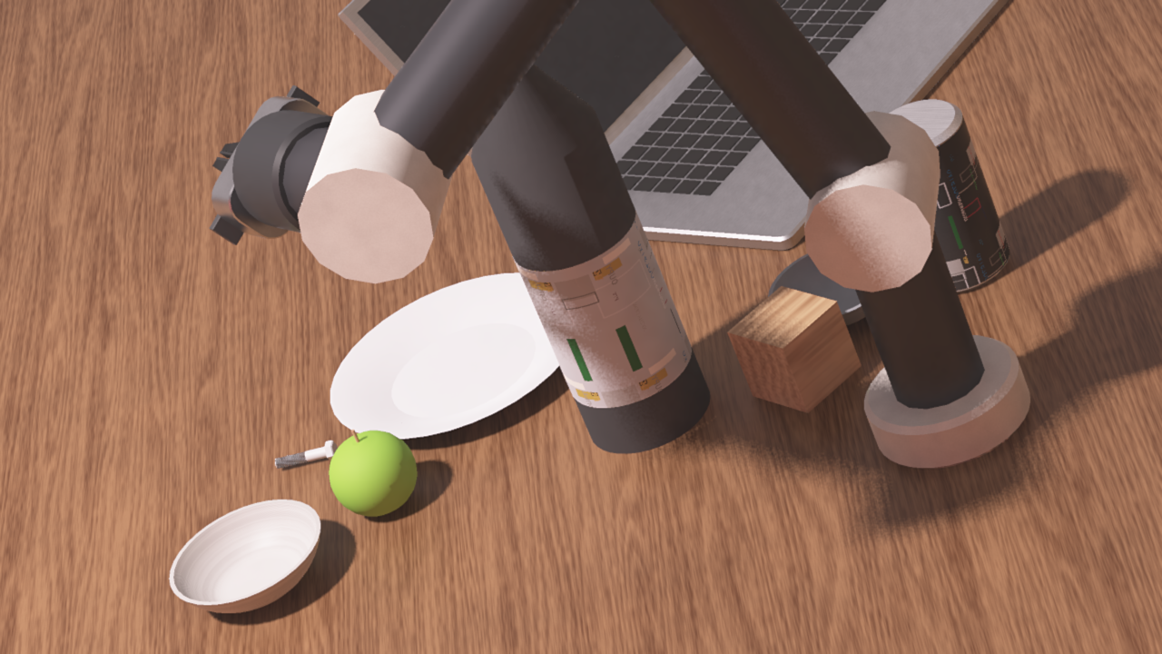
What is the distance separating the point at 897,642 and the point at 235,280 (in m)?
0.849

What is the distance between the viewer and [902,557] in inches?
93.31

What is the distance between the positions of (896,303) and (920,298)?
0.016m

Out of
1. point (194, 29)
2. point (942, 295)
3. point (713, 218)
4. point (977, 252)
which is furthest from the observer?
point (194, 29)

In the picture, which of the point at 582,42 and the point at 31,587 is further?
the point at 582,42

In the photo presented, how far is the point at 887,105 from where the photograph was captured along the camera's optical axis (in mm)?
2816

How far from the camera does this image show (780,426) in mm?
2538

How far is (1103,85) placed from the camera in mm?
2755

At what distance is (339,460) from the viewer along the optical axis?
2.598m

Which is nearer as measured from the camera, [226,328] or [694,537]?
[694,537]

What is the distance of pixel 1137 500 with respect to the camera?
7.658ft

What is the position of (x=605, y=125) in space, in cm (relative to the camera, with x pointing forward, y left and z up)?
(292.0, -1.9, 15.5)

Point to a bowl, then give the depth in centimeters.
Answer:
(247, 557), 262.6 centimeters

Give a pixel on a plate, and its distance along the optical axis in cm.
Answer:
(445, 361), 275.3 cm

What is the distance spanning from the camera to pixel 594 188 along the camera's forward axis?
2.474 m

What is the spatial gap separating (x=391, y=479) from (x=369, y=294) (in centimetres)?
32.0

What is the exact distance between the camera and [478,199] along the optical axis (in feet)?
9.658

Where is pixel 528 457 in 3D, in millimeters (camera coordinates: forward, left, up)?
(2615, 36, -90)

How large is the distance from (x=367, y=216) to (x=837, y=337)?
470 millimetres
